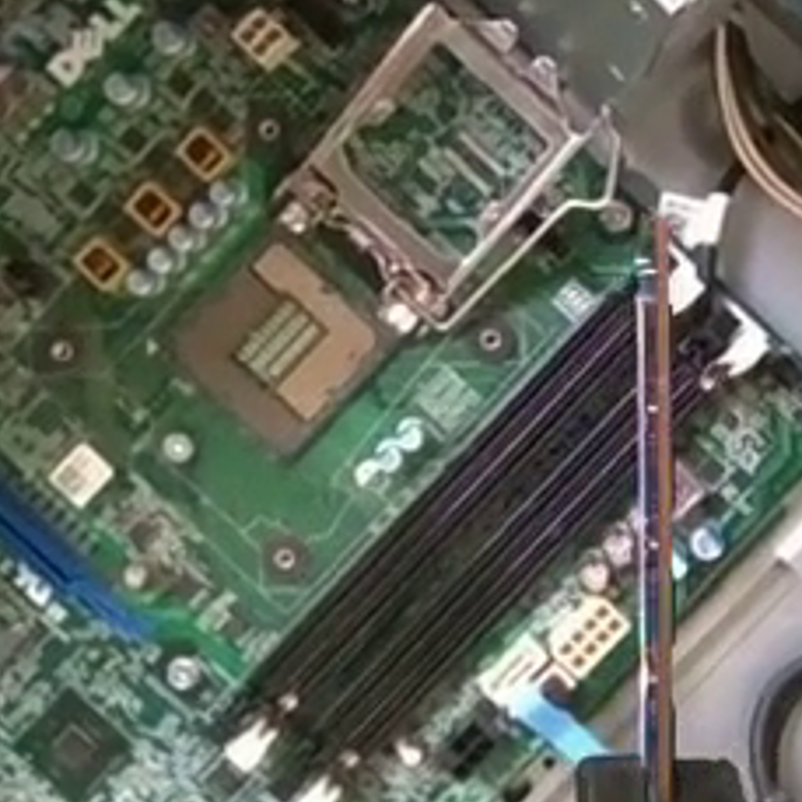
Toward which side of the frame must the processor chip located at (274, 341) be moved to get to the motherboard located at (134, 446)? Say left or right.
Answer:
left
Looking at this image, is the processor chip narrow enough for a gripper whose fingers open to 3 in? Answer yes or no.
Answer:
yes
